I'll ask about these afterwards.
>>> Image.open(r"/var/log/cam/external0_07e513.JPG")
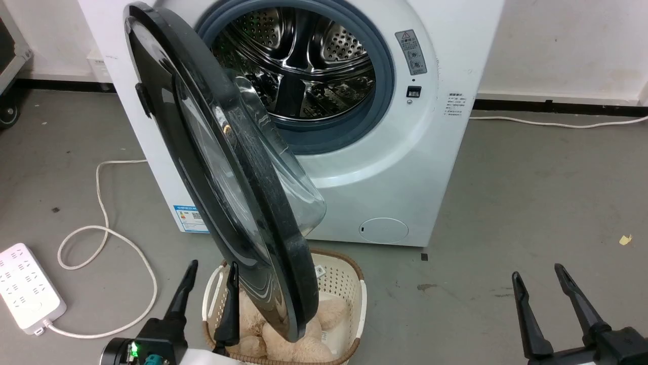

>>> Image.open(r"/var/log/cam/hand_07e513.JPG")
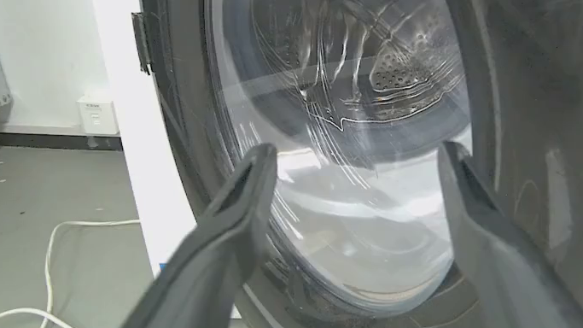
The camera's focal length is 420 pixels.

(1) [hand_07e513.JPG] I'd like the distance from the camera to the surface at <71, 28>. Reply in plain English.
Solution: I'd say 108.2 centimeters.
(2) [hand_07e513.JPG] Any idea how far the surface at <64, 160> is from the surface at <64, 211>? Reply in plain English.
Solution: Best guess: 25.6 centimeters.
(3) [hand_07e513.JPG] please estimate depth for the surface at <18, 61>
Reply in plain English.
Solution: It's roughly 114.7 centimeters from the lens.
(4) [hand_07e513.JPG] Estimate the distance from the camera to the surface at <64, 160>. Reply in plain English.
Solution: Roughly 121.9 centimeters.
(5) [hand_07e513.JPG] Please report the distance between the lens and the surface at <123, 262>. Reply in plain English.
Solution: Approximately 85.8 centimeters.
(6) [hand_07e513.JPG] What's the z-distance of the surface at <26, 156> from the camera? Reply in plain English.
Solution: Estimated at 124.1 centimeters.
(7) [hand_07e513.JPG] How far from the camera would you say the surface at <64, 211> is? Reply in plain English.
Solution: 101.5 centimeters from the camera.
